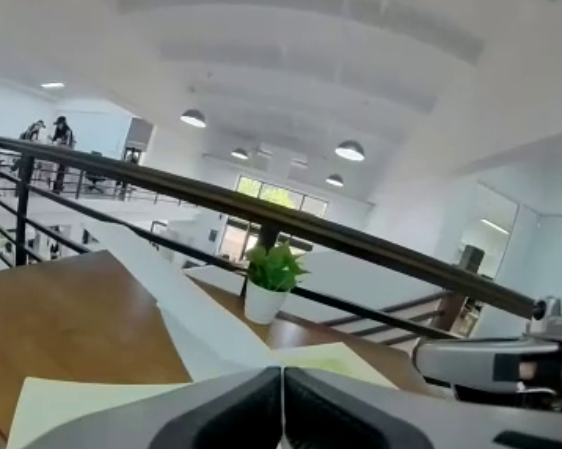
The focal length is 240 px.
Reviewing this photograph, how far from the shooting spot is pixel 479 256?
1830 millimetres

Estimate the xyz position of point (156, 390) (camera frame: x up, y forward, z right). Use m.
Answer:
(-0.219, 0.252, -0.171)

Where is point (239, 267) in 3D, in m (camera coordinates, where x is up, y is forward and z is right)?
(-0.134, 0.727, -0.131)

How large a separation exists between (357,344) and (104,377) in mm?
577

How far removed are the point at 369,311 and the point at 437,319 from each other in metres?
1.919

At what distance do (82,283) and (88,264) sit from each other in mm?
117

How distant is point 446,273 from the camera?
2.044 feet

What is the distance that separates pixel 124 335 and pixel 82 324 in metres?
0.079

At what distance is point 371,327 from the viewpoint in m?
2.104

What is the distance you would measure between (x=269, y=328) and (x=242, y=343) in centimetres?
44.6

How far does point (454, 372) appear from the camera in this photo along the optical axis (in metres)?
0.123

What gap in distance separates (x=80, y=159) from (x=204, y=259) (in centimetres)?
68.8

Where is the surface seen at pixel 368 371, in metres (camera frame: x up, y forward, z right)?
(-0.256, 0.354, 0.155)

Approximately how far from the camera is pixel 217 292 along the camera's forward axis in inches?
24.60

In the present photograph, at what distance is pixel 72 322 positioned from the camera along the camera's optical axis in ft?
1.000

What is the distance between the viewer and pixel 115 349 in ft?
0.967

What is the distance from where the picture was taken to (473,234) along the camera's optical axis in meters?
2.995

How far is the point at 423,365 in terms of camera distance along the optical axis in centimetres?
14.2
